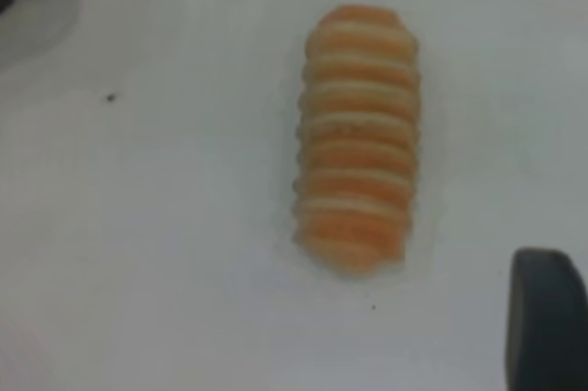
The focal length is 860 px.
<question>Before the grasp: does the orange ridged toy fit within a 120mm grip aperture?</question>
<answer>yes</answer>
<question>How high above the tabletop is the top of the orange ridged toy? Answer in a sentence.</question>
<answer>Its top is 42mm up.</answer>
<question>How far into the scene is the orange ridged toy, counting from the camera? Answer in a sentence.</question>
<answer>It's 434mm away.</answer>
